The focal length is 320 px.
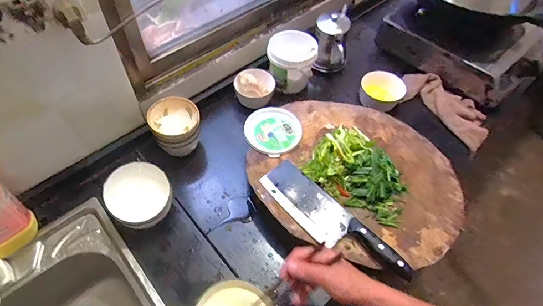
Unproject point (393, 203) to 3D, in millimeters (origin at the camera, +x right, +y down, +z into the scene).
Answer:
(230, 95, 641)

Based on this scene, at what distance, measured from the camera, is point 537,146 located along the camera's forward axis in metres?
1.658

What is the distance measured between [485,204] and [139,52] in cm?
164.7

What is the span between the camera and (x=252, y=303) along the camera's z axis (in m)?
0.542

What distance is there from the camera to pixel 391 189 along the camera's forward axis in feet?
2.115

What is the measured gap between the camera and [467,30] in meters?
0.944

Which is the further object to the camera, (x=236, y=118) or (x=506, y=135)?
(x=506, y=135)

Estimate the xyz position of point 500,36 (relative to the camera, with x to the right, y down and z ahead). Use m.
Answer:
(0.605, -0.313, 0.911)

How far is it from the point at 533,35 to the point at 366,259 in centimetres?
75.6

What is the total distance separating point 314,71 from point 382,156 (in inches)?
14.29

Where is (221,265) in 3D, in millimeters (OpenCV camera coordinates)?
(-98, 218, 621)

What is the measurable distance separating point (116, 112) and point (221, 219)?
12.91 inches

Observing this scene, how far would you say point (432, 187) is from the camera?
0.668m

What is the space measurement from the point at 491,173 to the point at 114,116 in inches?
65.97

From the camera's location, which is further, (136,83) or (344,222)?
(136,83)

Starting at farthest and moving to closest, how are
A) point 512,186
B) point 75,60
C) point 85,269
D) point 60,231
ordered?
point 512,186, point 85,269, point 60,231, point 75,60

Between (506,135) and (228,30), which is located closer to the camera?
(228,30)

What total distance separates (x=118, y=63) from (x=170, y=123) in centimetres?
17.4

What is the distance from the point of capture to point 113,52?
23.00 inches

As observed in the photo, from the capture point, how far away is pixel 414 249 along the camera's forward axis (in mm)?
596

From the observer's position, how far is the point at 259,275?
0.625 meters

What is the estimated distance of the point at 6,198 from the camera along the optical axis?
0.534 meters

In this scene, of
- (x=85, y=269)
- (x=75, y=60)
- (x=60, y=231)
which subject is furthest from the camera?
(x=85, y=269)
